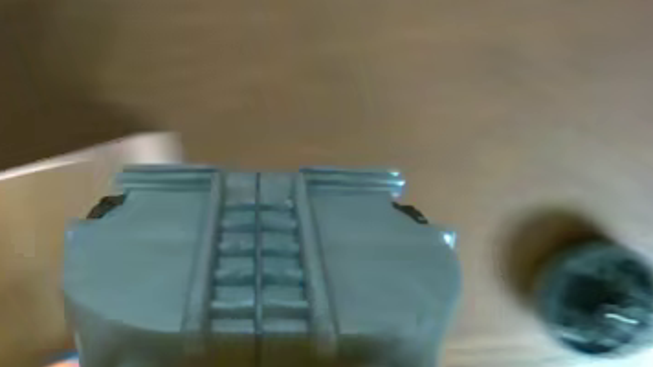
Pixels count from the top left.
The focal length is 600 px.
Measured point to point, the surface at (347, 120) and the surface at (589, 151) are 10.9 cm apart.
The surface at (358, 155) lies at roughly 29.2 cm from the camera.
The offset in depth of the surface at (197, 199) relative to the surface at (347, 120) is -20.4 cm.
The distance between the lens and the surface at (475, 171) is 29.2 cm.
